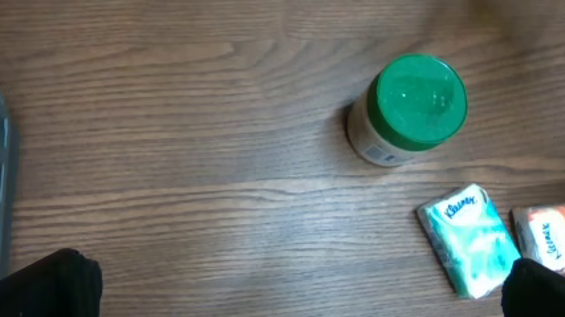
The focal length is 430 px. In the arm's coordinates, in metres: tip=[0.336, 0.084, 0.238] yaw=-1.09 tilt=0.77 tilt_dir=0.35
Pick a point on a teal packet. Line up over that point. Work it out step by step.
Teal packet: at (467, 234)
Going straight down, the gripper lands at: (256, 263)
Offset right in the picture ≈ 0.157 m
Offset up in the picture ≈ 0.022 m
Picture right, in the arm's axes = (cos(yaw), sin(yaw)) = (cos(-1.09), sin(-1.09)) = (0.462, -0.887)
Picture up, in the arm's axes = (-sin(yaw), cos(yaw)) = (0.887, 0.462)
Move = offset right * picture right + offset up * picture up = 0.157 * (0.462, -0.887) + 0.022 * (0.887, 0.462) = (0.092, -0.129) m
New position = tip + move = (0.336, 0.084) + (0.092, -0.129) = (0.428, -0.045) m
Distance to move = sqrt(0.092^2 + (-0.129)^2) = 0.158 m
Lined up to begin with (within 0.02 m)? 0.158 >= 0.02, so no
